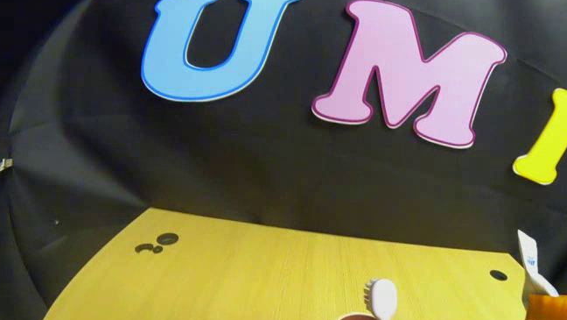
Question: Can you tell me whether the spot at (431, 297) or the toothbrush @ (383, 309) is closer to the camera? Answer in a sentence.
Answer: The toothbrush @ (383, 309) is nearer.

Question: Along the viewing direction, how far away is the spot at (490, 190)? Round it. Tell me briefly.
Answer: Roughly 55 cm.

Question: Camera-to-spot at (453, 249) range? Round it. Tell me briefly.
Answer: Around 63 cm.

